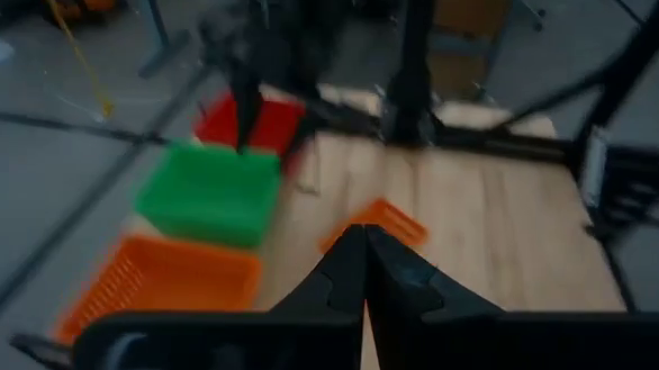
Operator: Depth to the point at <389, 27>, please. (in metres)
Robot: 3.239 metres
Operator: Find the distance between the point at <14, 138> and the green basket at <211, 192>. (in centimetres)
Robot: 228.6 centimetres
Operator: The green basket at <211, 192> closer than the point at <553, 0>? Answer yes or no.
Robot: Yes
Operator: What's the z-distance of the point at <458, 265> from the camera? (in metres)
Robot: 0.610 metres
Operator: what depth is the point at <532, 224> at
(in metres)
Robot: 0.674 metres
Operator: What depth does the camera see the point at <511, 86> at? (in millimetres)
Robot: 2631 millimetres
